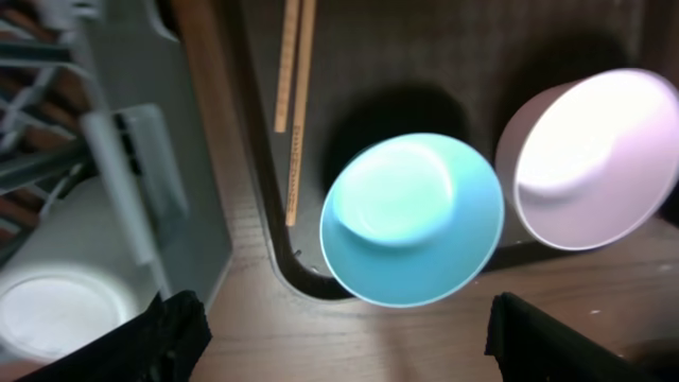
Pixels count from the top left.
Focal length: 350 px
What distance is there between the chopsticks at (x=300, y=97) and the white bowl at (x=589, y=159)?
Roughly 22.6 cm in a straight line.
I'm checking: the spot at pixel (x=312, y=252) further than 15 cm from the camera?
Yes
Estimate how far from the lens the spot at pixel (x=257, y=77) is.
Approximately 22.0 cm.
Which is closest to the camera between the white bowl at (x=589, y=159) and the small white cup at (x=53, y=312)?
The small white cup is closest.
I'd like to know the distance between the light blue bowl at (x=412, y=216) and the spot at pixel (x=336, y=62).
About 12.6 cm apart.
